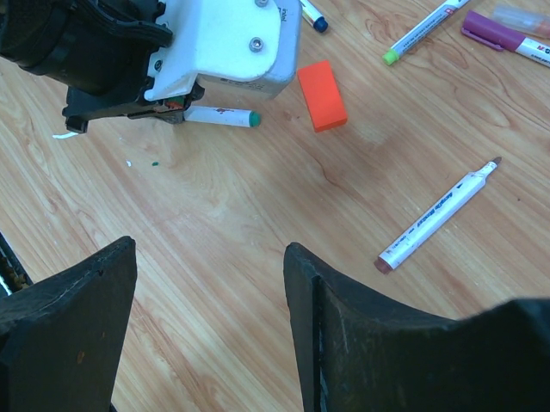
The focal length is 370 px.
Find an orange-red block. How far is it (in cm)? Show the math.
Position in the image: (322, 95)
Edge pixels: (306, 101), (338, 91)
Apparent span = √((338 − 306)² + (101 − 91)²) = 34 px
Physical span ≈ 2.5 cm
Distance from the camera = focal length × physical span / apparent span = 370 × 2.5 / 34 = 27.2 cm
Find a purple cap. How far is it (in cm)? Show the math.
Position in the image: (484, 29)
Edge pixels: (464, 21), (518, 46)
Apparent span = √((518 − 464)² + (46 − 21)²) = 60 px
Physical span ≈ 4.0 cm
Distance from the camera = focal length × physical span / apparent span = 370 × 4.0 / 60 = 24.7 cm
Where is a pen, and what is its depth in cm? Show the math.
Position in the image: (469, 186)
Edge pixels: (379, 269), (499, 157)
Apparent span = √((499 − 379)² + (269 − 157)²) = 164 px
Physical span ≈ 11.2 cm
Distance from the camera = focal length × physical span / apparent span = 370 × 11.2 / 164 = 25.3 cm
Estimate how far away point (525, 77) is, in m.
0.258
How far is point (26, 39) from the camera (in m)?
0.158
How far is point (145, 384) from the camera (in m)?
0.292
